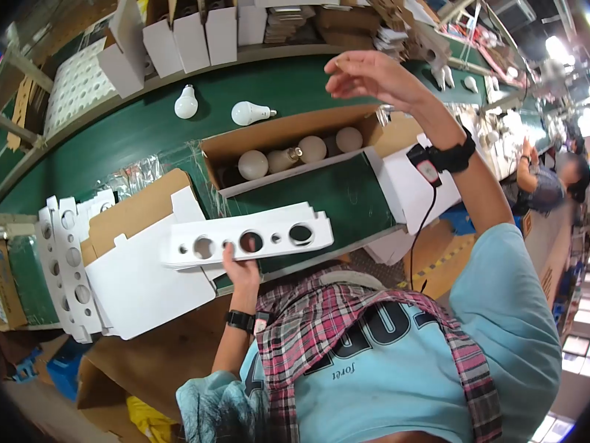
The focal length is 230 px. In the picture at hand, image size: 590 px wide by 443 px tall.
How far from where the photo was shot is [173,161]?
0.534 metres

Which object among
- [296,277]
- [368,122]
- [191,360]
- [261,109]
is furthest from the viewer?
[191,360]

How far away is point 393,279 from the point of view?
4.754 ft

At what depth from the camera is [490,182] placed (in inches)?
8.62

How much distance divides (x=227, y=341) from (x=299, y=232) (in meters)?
0.285

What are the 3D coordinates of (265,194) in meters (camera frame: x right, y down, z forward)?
(-0.076, -0.069, 0.582)

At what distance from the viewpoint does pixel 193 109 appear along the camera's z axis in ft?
1.669

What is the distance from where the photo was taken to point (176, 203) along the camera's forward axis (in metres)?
0.516

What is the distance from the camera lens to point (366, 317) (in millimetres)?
227

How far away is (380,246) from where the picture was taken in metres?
1.316

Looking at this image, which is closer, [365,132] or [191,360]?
[365,132]

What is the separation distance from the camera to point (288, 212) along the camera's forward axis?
532 mm

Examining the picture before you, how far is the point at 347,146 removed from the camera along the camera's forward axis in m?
0.503

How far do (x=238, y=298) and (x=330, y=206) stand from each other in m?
0.342

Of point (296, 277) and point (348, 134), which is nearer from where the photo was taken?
point (348, 134)

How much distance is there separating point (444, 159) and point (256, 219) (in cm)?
40.9

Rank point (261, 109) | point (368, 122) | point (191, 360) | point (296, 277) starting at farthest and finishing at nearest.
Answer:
point (191, 360)
point (296, 277)
point (261, 109)
point (368, 122)

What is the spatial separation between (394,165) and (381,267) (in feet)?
3.339

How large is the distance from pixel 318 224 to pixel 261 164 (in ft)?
0.607

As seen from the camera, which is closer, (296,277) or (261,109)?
(261,109)

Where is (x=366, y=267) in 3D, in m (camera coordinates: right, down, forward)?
(0.466, 0.305, 1.421)

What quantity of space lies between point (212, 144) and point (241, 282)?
0.275 meters

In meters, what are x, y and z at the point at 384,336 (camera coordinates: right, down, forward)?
(0.090, 0.117, 0.196)
